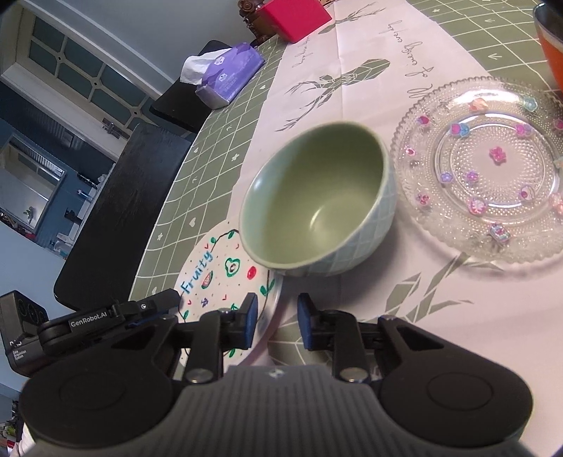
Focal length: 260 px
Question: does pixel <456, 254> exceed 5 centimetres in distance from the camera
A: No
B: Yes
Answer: B: Yes

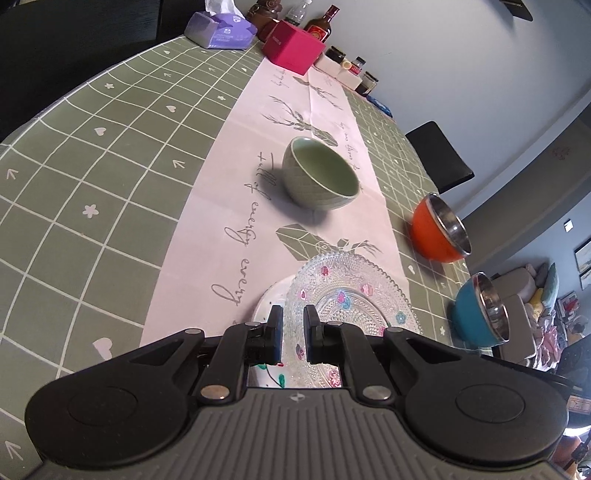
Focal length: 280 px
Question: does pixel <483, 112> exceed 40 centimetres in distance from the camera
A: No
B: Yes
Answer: B: Yes

